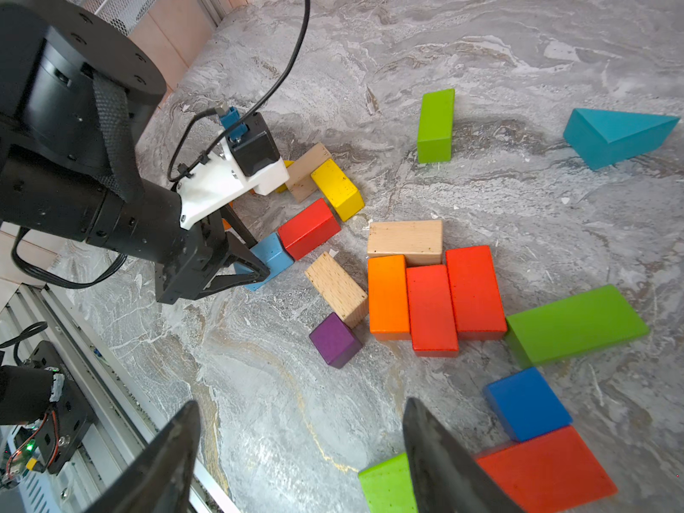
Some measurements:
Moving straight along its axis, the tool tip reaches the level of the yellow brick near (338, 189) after 22.9 centimetres.
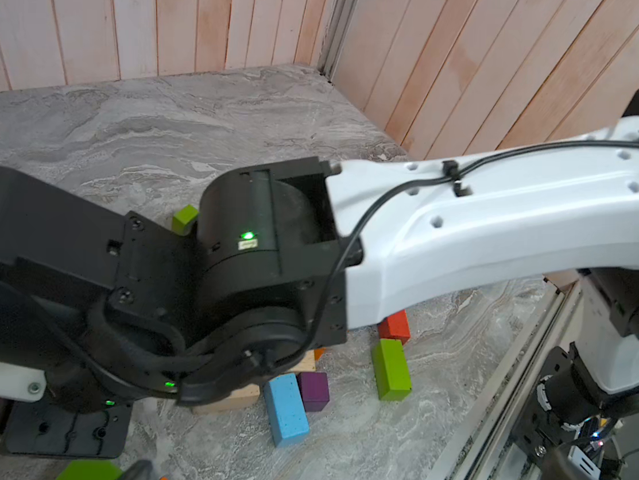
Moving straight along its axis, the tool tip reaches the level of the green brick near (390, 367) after 27.3 centimetres.
